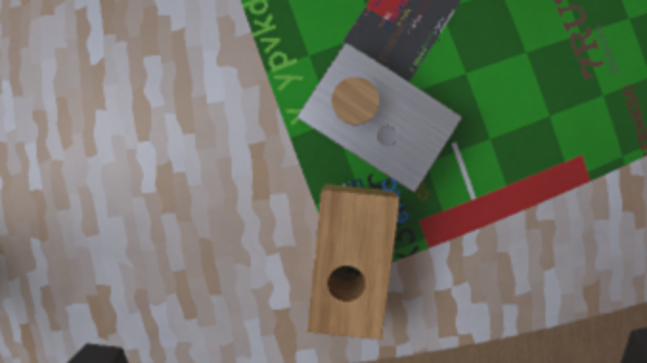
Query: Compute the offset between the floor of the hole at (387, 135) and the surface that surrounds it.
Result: 6 mm.
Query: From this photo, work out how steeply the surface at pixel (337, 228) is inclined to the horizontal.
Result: 0 deg.
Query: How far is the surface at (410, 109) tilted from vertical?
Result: 90 deg.
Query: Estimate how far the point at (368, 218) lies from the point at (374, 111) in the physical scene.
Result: 63 mm.
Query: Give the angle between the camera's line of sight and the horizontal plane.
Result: 85 deg.
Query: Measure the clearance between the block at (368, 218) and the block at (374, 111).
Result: 7 mm.
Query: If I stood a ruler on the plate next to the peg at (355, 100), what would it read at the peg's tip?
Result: 13 mm.
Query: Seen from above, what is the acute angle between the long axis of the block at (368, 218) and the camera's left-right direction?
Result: 84 deg.
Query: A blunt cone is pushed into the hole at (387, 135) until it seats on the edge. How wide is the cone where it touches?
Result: 13 mm.
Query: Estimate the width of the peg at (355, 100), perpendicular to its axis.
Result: 28 mm.
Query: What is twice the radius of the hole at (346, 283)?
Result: 23 mm.
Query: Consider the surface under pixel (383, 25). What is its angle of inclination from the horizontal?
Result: 0 deg.
